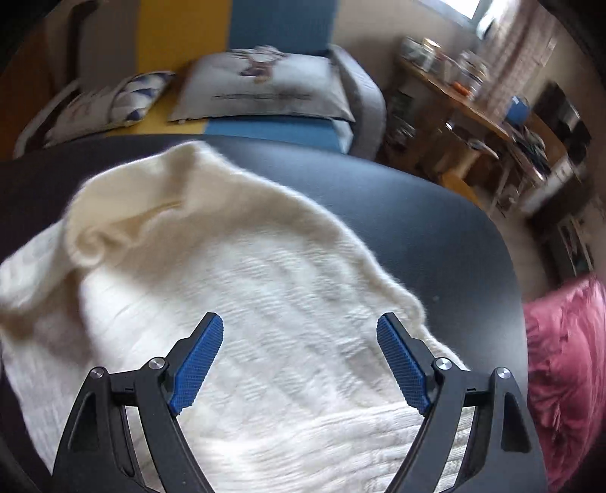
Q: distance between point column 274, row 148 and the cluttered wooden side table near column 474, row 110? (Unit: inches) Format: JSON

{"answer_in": 35.3}

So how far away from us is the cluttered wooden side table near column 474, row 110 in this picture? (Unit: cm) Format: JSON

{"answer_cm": 58.4}

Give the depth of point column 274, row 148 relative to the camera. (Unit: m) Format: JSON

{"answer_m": 0.258}

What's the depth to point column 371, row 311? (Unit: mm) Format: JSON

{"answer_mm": 176}

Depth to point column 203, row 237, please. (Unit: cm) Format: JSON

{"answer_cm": 18.1}

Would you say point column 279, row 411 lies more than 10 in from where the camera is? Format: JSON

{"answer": false}

